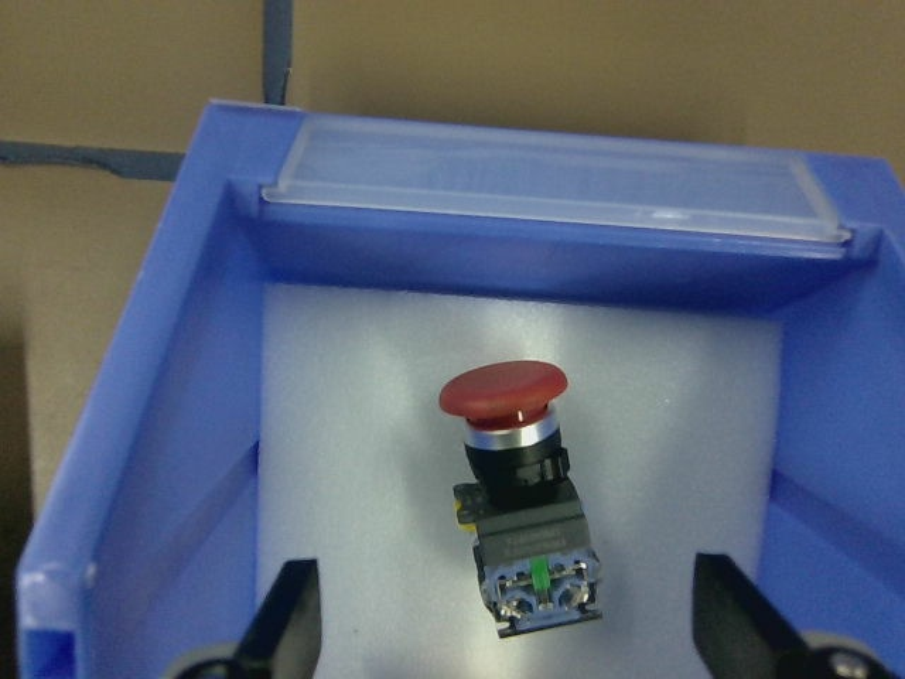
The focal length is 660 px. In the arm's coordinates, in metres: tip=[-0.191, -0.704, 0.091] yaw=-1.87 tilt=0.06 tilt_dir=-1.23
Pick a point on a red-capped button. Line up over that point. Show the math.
Red-capped button: at (506, 395)
Where the gripper would land: (489, 523)
Offset right in the image: about 0.006 m
Offset up in the image: about 0.039 m
Image right, in the arm's axes = (cos(yaw), sin(yaw)) = (cos(-1.87), sin(-1.87)) = (-0.295, -0.956)
Image up, in the arm's axes = (-sin(yaw), cos(yaw)) = (0.956, -0.295)
Move = offset right * image right + offset up * image up = 0.006 * (-0.295, -0.956) + 0.039 * (0.956, -0.295) = (0.036, -0.017) m
Goal = tip + move = (-0.191, -0.704) + (0.036, -0.017) = (-0.155, -0.721) m
Distance to move = sqrt(0.036^2 + (-0.017)^2) = 0.040 m
Lined up already (within 0.02 m)? 0.040 >= 0.02, so no
